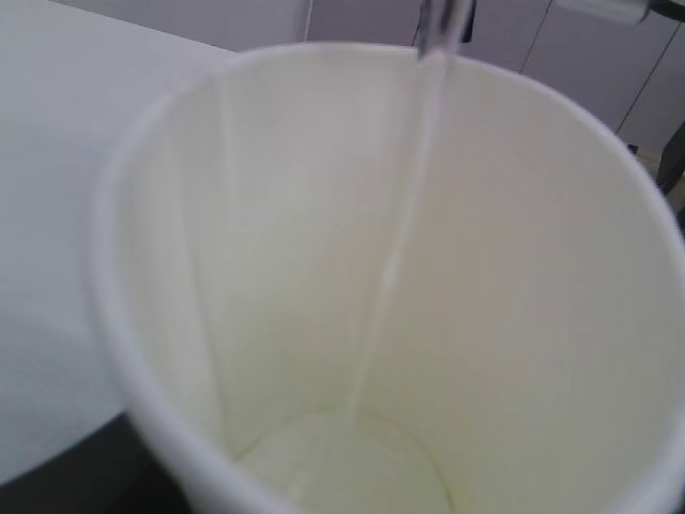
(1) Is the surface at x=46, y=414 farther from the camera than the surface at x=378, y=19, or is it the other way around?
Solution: surface at x=378, y=19
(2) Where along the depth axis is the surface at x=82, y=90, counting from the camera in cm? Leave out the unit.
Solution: 40.0
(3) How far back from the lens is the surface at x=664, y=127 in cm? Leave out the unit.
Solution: 182.6
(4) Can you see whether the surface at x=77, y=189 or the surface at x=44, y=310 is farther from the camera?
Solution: surface at x=77, y=189
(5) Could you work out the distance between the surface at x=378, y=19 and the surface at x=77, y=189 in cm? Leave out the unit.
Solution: 152.5
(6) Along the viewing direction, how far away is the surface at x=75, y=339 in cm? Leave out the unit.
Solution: 22.7
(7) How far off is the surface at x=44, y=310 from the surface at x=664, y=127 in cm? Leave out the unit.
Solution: 205.7
